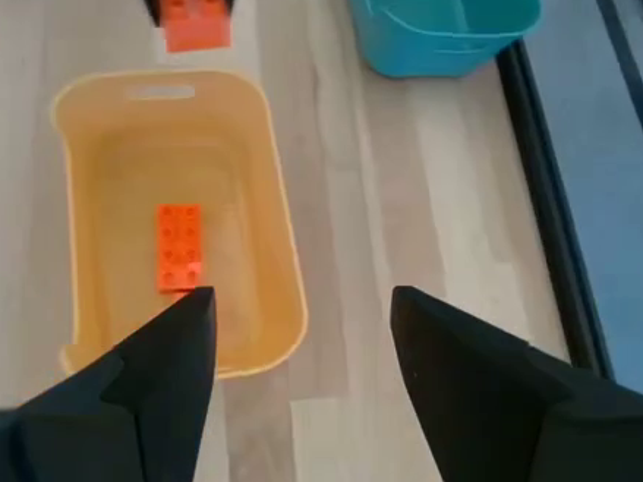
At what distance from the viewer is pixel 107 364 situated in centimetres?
6.5

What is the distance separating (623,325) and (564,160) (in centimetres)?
54.1

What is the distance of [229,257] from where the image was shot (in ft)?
1.208

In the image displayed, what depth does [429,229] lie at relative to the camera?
425 mm

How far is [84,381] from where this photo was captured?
60mm

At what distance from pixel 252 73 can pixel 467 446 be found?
0.399 meters

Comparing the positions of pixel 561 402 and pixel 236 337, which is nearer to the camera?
pixel 561 402

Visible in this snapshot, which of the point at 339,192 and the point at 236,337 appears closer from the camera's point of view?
the point at 236,337

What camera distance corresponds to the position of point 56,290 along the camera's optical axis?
0.329m

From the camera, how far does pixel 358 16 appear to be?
0.439 meters

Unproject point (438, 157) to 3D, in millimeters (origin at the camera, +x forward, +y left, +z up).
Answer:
(449, -107, 78)

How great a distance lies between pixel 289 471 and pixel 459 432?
0.294 metres

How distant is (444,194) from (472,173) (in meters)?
0.039

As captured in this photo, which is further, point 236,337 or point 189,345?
point 236,337

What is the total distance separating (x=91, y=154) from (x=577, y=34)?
1.948 metres

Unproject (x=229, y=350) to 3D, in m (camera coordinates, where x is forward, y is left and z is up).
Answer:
(0.346, 0.069, -0.081)

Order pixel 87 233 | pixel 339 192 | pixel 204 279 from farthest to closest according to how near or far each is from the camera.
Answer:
pixel 339 192 > pixel 204 279 > pixel 87 233

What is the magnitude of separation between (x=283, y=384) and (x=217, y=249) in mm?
115

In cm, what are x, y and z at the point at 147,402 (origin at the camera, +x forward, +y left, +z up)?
(5.8, 2.2, -2.0)

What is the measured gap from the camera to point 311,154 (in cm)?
41.6

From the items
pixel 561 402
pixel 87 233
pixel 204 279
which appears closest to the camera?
pixel 561 402

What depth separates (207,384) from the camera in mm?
90

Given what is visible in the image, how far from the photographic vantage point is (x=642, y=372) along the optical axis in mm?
1493
